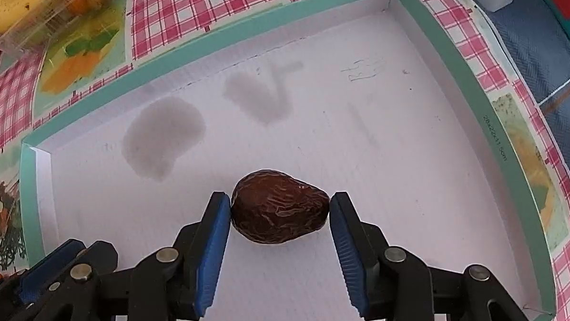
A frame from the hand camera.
check: width of the dark brown fruit at (x=274, y=207) < 30 mm? Yes or no?
=> no
How far off is the dark brown fruit at (x=274, y=207) from the white tray at (x=343, y=97)?
=> 81 mm
